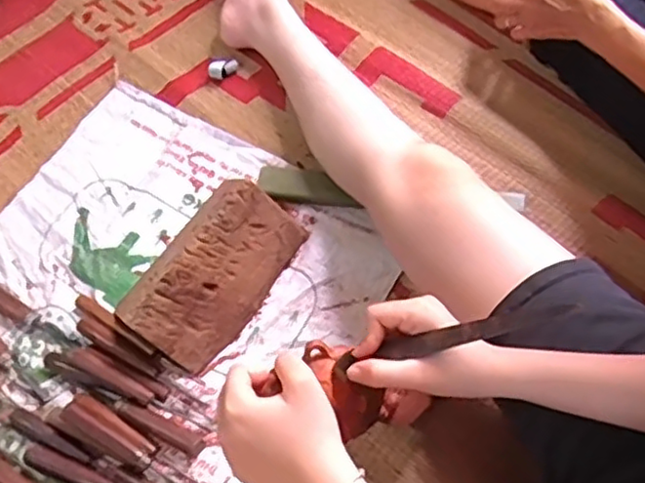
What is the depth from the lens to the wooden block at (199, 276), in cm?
75.2
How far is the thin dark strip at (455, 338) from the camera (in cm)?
49.1
